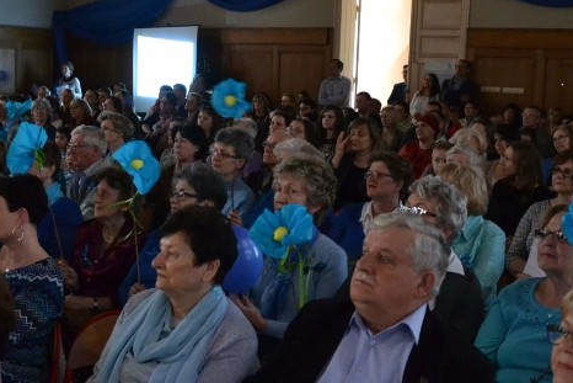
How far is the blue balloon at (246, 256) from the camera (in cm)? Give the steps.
Endpoints: (245, 227), (233, 295)
Actual size ~ 20.0 cm
Apparent size = sqrt((245 - 233)**2 + (295 - 227)**2) = 69 px
Focal length ~ 960 px
Distance = focal length * actual size / apparent size = 960 * 20.0 / 69 = 278.3 cm
